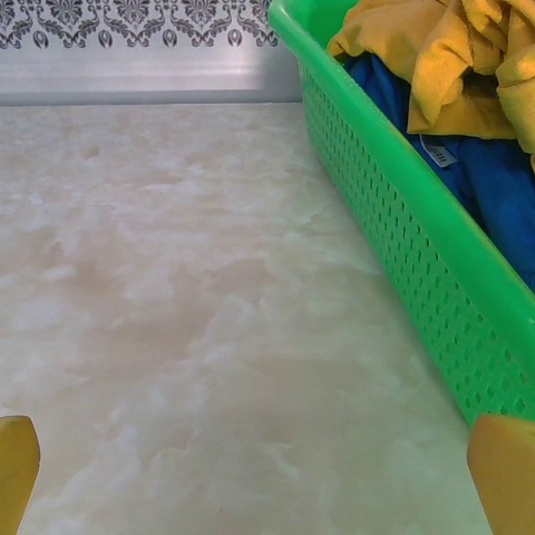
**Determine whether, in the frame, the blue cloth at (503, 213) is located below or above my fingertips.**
above

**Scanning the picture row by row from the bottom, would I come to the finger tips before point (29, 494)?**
no

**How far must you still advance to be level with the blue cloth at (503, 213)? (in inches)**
about 5.3 inches

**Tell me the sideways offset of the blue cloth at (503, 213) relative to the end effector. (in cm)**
right: 12.3 centimetres

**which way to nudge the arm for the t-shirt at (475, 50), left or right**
right

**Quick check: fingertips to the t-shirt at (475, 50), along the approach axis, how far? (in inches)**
about 5.6 inches

